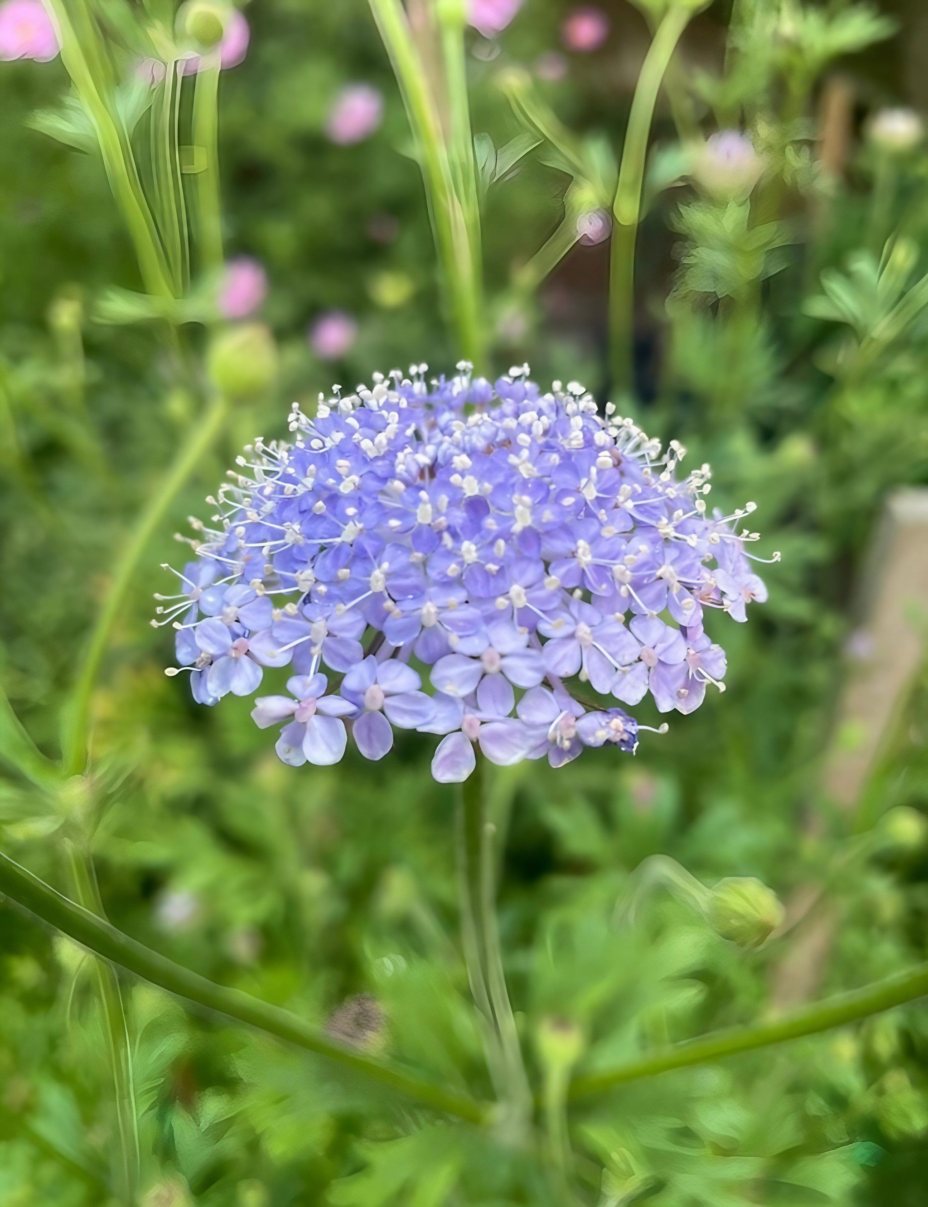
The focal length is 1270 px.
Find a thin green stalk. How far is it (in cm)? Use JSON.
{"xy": [635, 192], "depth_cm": 16.2}
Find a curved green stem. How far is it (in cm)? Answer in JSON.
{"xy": [123, 582], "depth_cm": 13.7}
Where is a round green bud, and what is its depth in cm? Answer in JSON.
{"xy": [243, 360], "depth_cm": 14.7}
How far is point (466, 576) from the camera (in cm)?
9.7
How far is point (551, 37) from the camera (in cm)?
22.5
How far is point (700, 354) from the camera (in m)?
0.186
